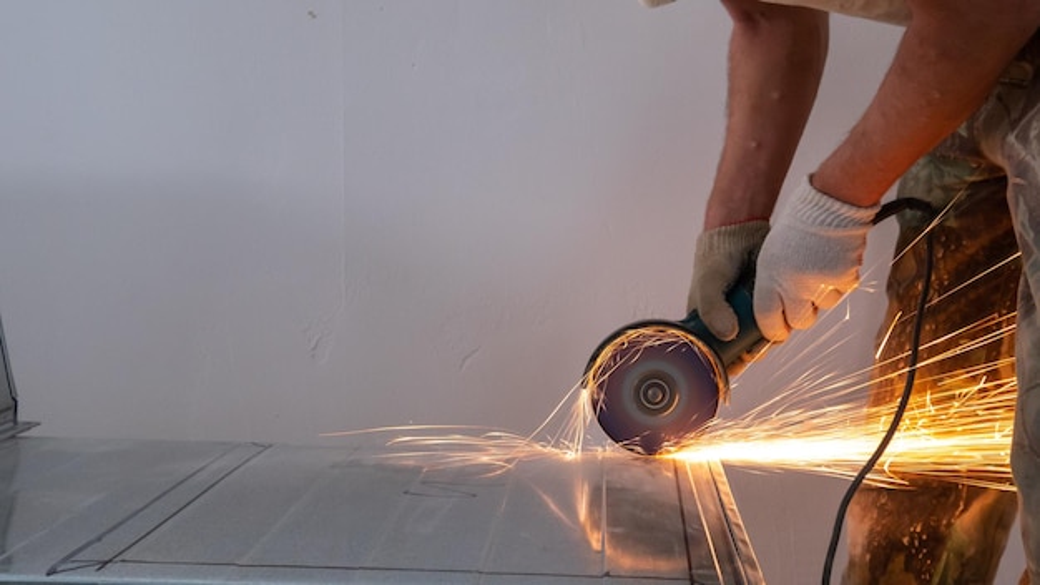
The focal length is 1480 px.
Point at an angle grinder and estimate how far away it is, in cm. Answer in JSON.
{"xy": [680, 368], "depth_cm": 136.6}
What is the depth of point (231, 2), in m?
1.705
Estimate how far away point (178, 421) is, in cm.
182.1
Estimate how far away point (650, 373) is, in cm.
137.1
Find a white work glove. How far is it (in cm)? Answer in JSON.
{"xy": [808, 260], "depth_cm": 133.8}
